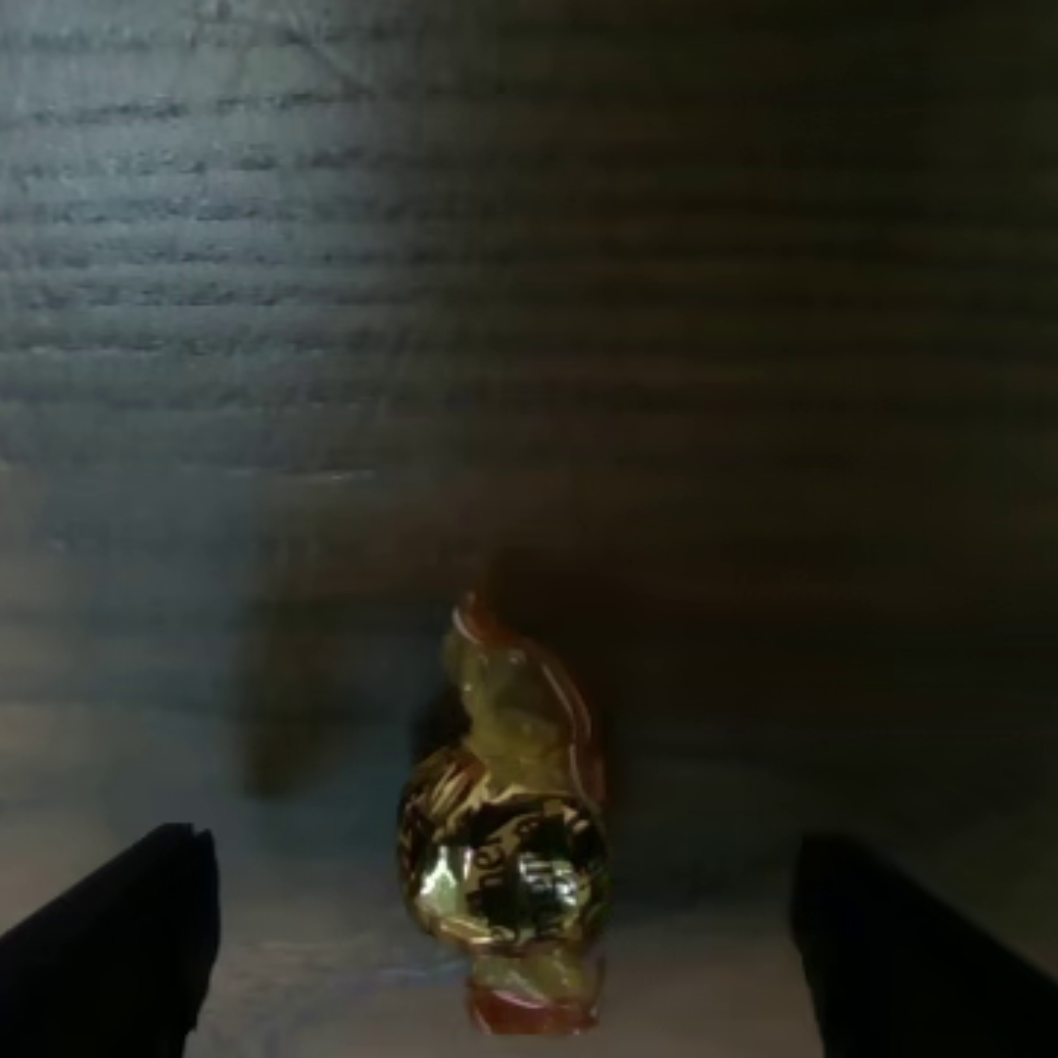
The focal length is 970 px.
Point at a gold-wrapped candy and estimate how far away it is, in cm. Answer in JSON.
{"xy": [506, 833], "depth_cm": 9.1}
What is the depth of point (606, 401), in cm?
8.9
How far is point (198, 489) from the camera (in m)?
0.093
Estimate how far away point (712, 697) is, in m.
0.101
